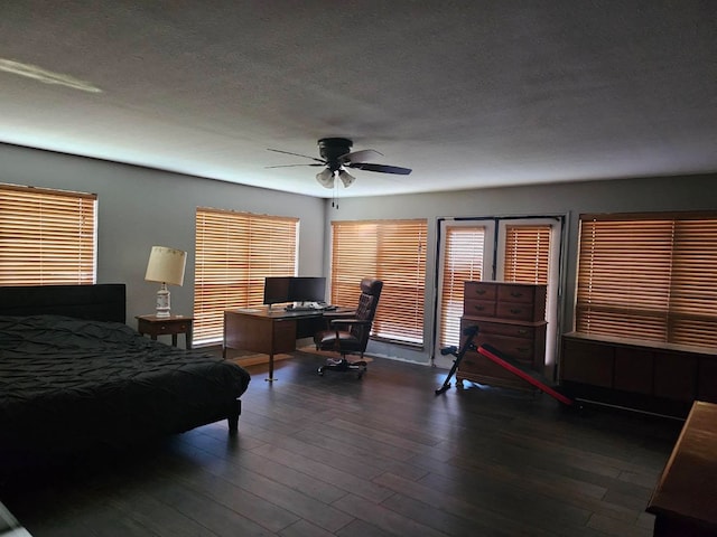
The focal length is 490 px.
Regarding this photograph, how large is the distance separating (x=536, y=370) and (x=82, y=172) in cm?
520

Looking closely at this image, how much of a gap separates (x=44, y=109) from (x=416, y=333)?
507 cm

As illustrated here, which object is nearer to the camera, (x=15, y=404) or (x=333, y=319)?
(x=15, y=404)

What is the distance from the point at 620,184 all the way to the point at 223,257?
4825mm

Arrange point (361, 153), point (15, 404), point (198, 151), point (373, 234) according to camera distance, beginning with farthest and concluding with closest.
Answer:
1. point (373, 234)
2. point (198, 151)
3. point (361, 153)
4. point (15, 404)

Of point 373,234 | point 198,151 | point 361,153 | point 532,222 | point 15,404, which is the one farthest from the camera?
point 373,234

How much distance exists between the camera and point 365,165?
3.74 metres

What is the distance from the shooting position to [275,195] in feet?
23.0

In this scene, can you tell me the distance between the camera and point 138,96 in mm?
2963

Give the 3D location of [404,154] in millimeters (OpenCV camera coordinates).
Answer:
(412, -1007, 4320)

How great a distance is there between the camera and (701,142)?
3.58 metres

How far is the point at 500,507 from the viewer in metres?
2.83

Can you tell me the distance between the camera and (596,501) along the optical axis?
2.94 metres

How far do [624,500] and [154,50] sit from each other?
360 centimetres

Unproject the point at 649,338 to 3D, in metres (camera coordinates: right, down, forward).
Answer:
(3.02, 0.73, 5.07)

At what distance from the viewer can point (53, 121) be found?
11.9ft

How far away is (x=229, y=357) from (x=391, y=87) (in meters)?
4.77

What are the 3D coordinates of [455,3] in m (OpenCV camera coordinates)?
(0.35, -0.95, 1.75)

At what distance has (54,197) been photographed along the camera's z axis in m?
4.85

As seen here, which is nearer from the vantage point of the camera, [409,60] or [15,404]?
[409,60]

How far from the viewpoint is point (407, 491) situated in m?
3.00

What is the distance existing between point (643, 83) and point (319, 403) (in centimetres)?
368

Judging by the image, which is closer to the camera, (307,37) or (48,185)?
(307,37)
